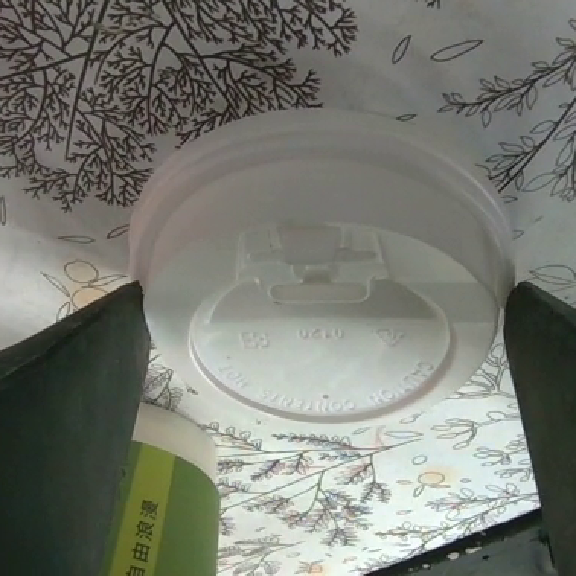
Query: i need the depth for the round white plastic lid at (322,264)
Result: Close to 0.126 m.
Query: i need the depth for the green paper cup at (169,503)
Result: Close to 0.184 m.
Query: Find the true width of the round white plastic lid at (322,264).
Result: Approximately 0.075 m.
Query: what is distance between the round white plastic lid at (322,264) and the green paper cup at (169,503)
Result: Around 0.101 m.
